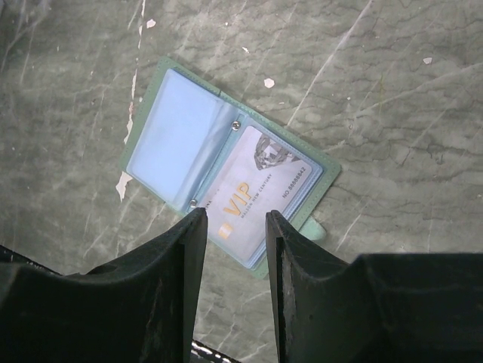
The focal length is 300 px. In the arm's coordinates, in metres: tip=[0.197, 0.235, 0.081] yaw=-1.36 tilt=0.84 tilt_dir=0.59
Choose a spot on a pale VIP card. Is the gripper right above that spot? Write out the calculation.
Pale VIP card: at (260, 178)
Going straight down, the gripper lands at: (276, 193)
Offset right in the picture ≈ -0.012 m
Offset up in the picture ≈ 0.011 m
Picture right, in the arm's axes = (cos(yaw), sin(yaw)) = (cos(-1.36), sin(-1.36)) = (0.209, -0.978)
Picture up, in the arm's axes = (-sin(yaw), cos(yaw)) = (0.978, 0.209)
Move = offset right · picture right + offset up · picture up = -0.012 · (0.209, -0.978) + 0.011 · (0.978, 0.209) = (0.008, 0.014) m
Goal = tip + move = (0.197, 0.235) + (0.008, 0.014) = (0.205, 0.249) m
Length of the move = √(0.008² + 0.014²) = 0.016 m
Lined up (within 0.02 m)? 0.016 < 0.02, so yes
